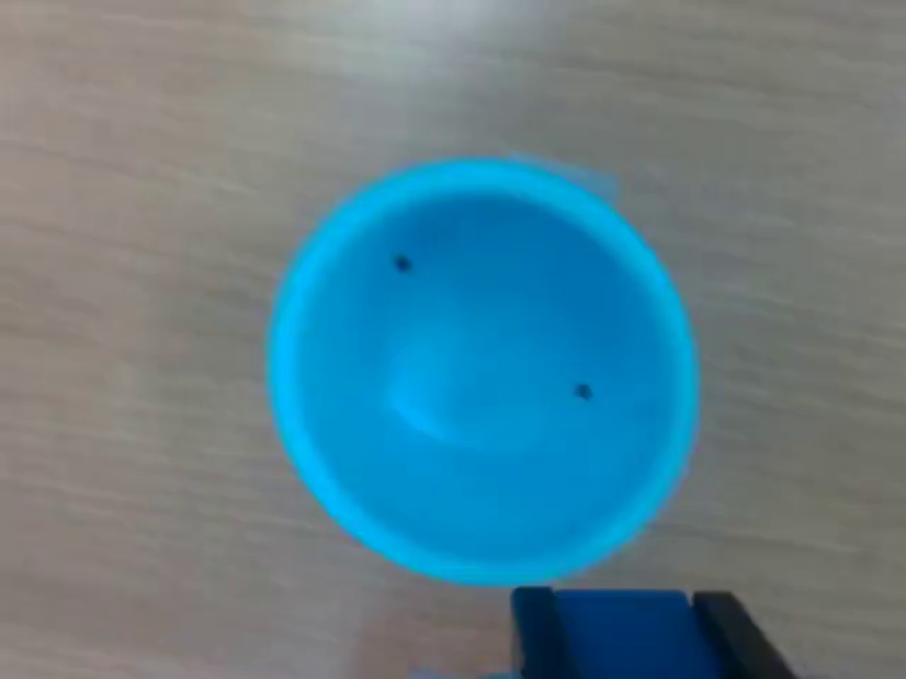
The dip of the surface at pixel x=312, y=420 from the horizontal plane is 87°.
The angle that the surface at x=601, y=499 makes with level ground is 80°.
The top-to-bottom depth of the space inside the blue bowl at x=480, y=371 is 72 millimeters.
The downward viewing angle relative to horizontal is 76°.
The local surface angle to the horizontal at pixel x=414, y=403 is 8°.
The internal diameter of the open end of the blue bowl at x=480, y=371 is 92 millimeters.
